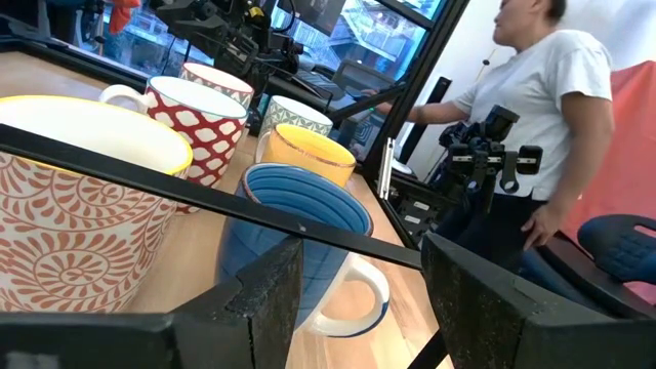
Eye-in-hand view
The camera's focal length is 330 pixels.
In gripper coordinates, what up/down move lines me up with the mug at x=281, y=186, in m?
Down by 0.024 m.

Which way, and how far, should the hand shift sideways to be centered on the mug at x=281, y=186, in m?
Left by 0.046 m.

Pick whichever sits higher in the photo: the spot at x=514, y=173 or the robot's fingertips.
The spot at x=514, y=173.

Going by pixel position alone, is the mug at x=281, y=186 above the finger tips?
Yes.

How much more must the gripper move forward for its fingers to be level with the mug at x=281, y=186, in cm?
12.7 cm.

